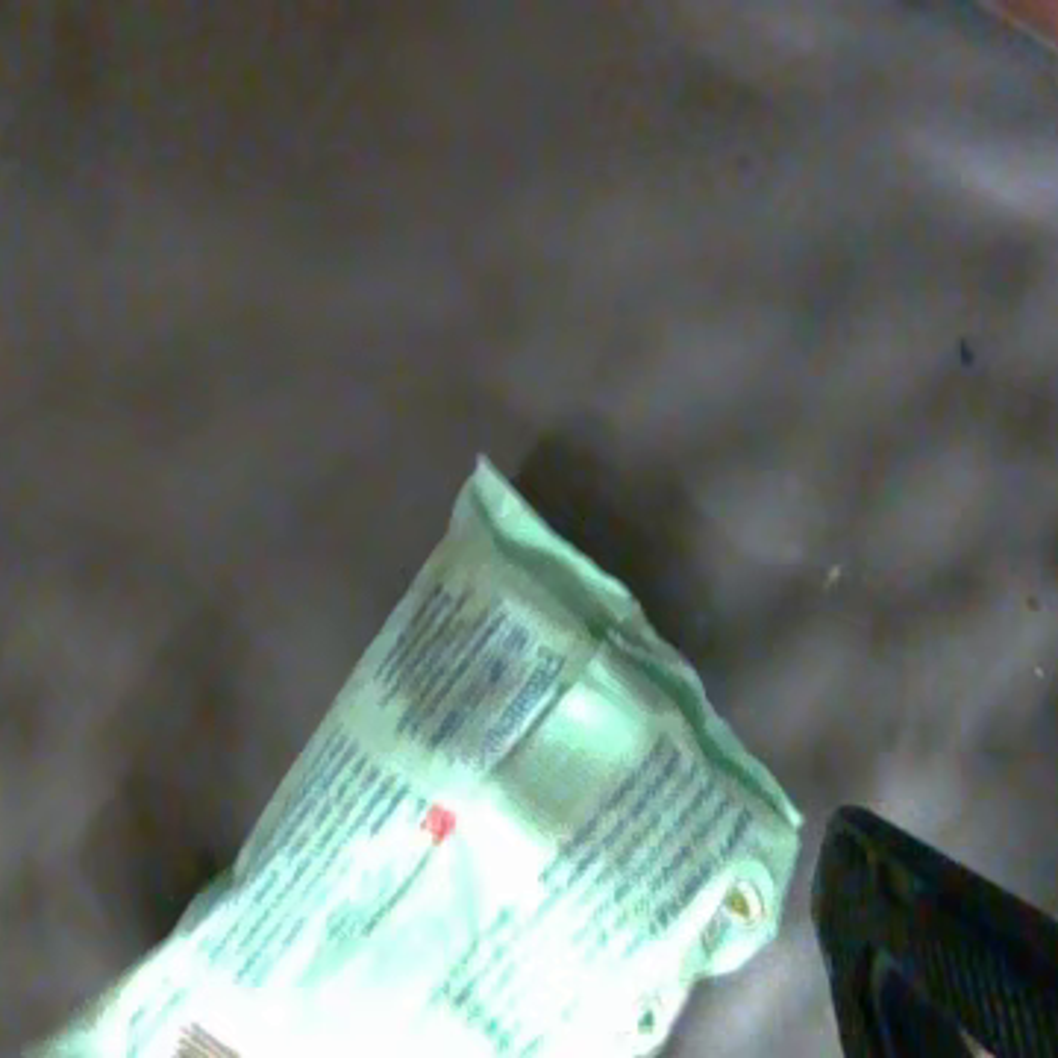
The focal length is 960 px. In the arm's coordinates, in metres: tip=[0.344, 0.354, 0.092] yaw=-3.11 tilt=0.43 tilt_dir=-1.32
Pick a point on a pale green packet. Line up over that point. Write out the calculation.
Pale green packet: pixel (518, 794)
Spot straight below the gripper: (421, 757)
Offset right in the picture ≈ 0.014 m
Offset up in the picture ≈ -0.004 m
Picture right, in the arm's axes = (cos(yaw), sin(yaw)) = (cos(-3.11), sin(-3.11)) = (-1.000, -0.032)
Picture up, in the arm's axes = (-sin(yaw), cos(yaw)) = (0.032, -1.000)
Move = offset right × picture right + offset up × picture up = 0.014 × (-1.000, -0.032) + (-0.004) × (0.032, -1.000) = (-0.014, 0.004) m
Goal = tip + move = (0.344, 0.354) + (-0.014, 0.004) = (0.330, 0.358) m
Distance to move = √((-0.014)² + 0.004²) = 0.015 m
Lined up already (within 0.02 m)? 0.015 < 0.02, so yes
